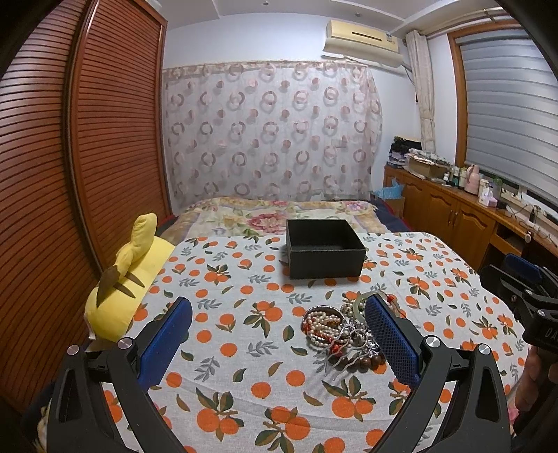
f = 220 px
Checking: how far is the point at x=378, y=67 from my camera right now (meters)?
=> 1.63
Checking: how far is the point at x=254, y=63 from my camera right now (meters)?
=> 1.62
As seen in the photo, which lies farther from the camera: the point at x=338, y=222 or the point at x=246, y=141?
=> point at x=246, y=141
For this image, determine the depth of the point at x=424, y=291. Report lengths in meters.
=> 0.31
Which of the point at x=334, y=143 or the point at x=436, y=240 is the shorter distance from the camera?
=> point at x=436, y=240
